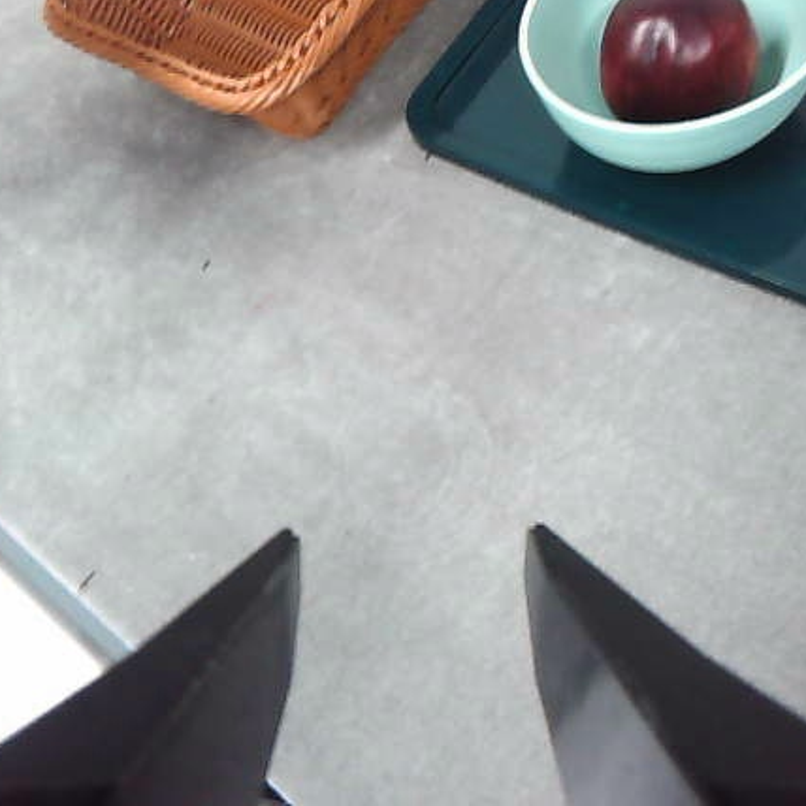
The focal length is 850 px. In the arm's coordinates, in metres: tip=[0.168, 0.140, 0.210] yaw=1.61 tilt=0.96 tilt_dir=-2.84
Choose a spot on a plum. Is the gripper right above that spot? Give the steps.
Plum: pixel (677, 48)
Spot straight below the gripper: (603, 732)
Gap right in the picture ≈ 0.061 m
Gap up in the picture ≈ 0.229 m
Picture right, in the arm's axes = (cos(yaw), sin(yaw)) = (cos(1.61), sin(1.61)) = (-0.039, 0.999)
Picture up, in the arm's axes = (-sin(yaw), cos(yaw)) = (-0.999, -0.039)
Move = gap right × picture right + gap up × picture up = 0.061 × (-0.039, 0.999) + 0.229 × (-0.999, -0.039) = (-0.231, 0.052) m
Target = tip + move = (0.168, 0.140) + (-0.231, 0.052) = (-0.063, 0.192) m
Length of the move = √((-0.231)² + 0.052²) = 0.237 m
Lined up (within 0.02 m)? 0.237 ≥ 0.02, so no
